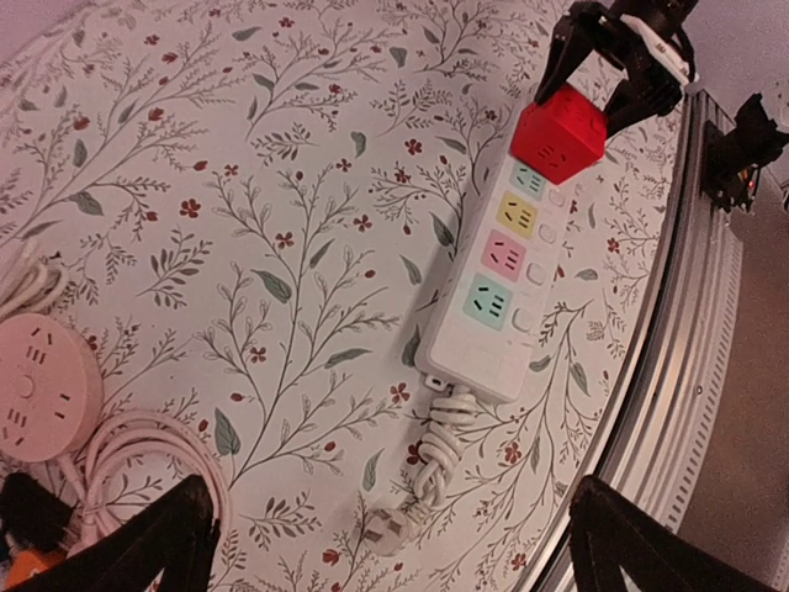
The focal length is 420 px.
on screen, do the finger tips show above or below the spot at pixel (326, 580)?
Above.
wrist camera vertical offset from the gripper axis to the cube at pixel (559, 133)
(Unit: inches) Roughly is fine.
3 in up.
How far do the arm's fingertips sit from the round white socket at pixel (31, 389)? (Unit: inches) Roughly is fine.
About 10 in.
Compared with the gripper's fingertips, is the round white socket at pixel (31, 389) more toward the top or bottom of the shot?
Top.
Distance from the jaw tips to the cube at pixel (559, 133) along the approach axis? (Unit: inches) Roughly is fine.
About 10 in.
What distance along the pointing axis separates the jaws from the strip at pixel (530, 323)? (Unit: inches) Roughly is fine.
About 8 in.
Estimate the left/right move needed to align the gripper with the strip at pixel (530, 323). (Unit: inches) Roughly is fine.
4 in to the right.
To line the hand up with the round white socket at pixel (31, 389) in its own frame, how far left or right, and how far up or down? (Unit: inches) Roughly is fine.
9 in to the left, then 2 in down.
